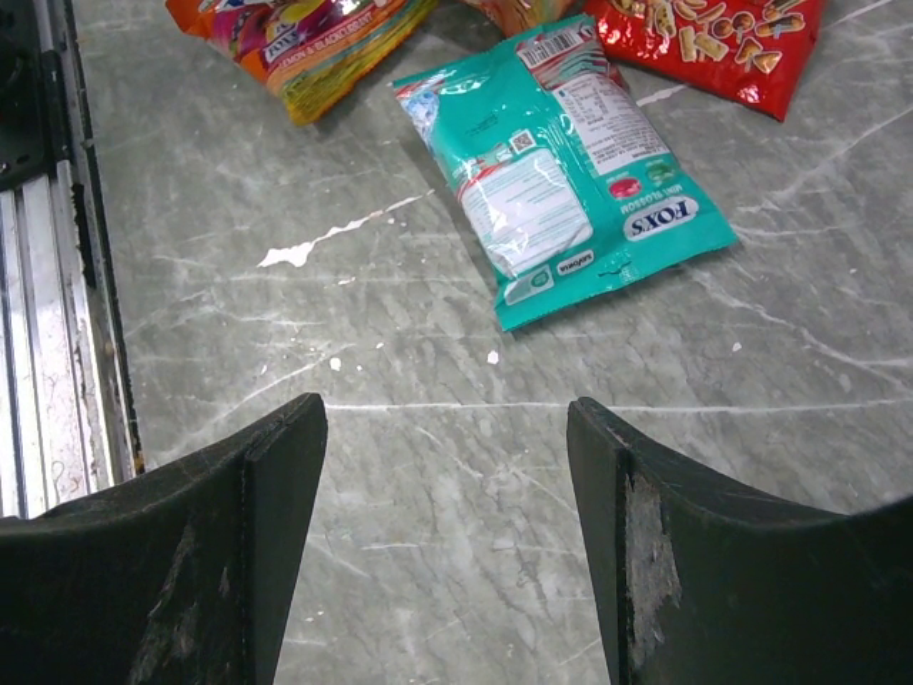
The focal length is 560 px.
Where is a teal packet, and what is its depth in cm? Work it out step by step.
Pixel: (578, 200)
Edge pixels: (463, 208), (649, 123)
Apparent span = sqrt((649 - 463)**2 + (208 - 123)**2) = 205 px
True span ~ 11.7 cm
Depth = focal length * true span / apparent span = 560 * 11.7 / 205 = 32.0 cm
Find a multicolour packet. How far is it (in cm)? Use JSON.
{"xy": [308, 49], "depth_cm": 36.0}
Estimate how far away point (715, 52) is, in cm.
32.7
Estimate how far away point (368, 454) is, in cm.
31.8
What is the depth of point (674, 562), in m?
0.08
